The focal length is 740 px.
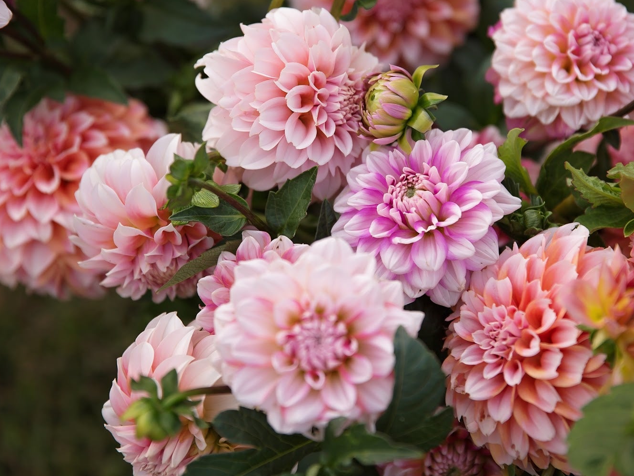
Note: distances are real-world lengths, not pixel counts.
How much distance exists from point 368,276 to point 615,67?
0.27m

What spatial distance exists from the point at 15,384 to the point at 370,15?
73 cm

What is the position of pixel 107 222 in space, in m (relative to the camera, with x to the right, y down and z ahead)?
(-0.14, -0.01, 0.52)

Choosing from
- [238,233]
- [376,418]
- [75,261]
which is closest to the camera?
[376,418]

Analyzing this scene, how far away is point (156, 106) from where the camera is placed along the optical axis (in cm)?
84

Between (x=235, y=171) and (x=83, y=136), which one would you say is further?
(x=83, y=136)

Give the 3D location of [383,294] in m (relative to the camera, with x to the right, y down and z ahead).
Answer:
(0.04, 0.03, 0.43)

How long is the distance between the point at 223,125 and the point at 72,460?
0.69 m

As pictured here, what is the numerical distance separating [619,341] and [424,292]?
0.13 m

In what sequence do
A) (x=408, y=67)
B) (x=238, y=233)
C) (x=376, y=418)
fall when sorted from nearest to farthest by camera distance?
(x=376, y=418), (x=238, y=233), (x=408, y=67)

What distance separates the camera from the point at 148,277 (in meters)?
0.54

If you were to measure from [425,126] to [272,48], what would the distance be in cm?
12

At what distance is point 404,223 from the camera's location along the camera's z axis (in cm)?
47

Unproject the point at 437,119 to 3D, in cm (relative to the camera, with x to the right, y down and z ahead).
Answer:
(11, -11, 68)

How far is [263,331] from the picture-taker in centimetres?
42

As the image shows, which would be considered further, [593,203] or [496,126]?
[496,126]

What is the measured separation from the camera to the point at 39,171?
2.20 feet

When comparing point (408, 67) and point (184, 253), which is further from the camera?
point (408, 67)

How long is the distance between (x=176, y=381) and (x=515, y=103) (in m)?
0.33

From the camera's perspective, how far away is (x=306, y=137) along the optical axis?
0.50 metres

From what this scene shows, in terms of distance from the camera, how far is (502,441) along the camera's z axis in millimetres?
476

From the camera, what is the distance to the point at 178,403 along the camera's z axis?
437 millimetres

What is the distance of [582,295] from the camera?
1.39 feet
